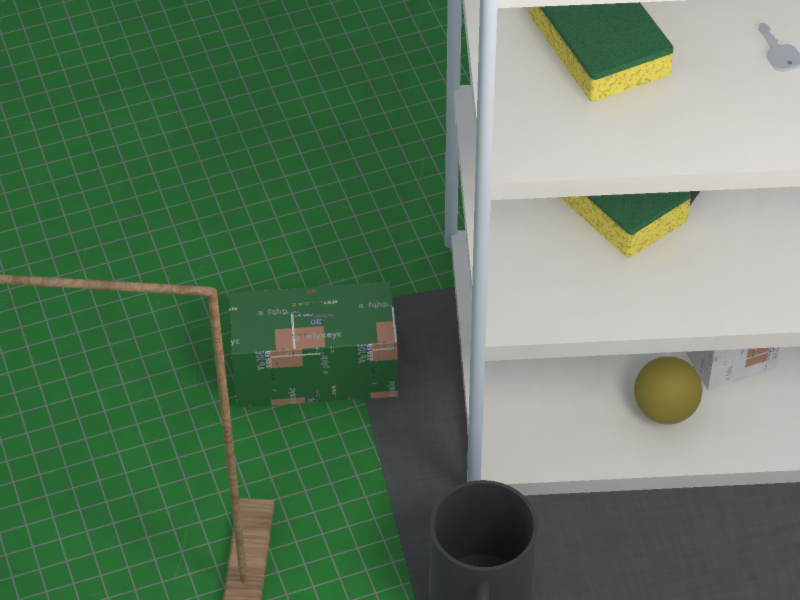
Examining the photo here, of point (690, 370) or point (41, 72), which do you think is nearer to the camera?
point (690, 370)

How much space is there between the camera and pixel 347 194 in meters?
2.144

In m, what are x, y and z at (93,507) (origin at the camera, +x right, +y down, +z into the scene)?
(-0.254, 0.172, 1.929)

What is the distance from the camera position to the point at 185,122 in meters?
2.203

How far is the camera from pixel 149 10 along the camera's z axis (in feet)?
7.539

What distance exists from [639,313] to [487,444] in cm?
21.8

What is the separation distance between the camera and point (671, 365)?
192.2 cm

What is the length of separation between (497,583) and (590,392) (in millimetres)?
256

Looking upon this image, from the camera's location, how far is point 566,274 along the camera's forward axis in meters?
1.816

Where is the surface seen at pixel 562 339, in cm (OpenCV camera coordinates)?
(12.4, 3.0, 177.6)

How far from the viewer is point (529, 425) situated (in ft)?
6.412

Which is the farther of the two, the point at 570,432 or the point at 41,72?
the point at 41,72

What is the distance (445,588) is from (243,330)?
0.294 metres

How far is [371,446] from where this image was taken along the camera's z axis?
6.450 ft

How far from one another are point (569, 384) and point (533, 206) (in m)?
0.194

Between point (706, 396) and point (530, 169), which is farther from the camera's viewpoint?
point (706, 396)

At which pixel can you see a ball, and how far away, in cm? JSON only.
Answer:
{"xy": [668, 390], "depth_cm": 191.3}

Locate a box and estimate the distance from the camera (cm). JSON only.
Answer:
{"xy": [313, 344], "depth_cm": 193.6}

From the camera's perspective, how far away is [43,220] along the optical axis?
2.127m
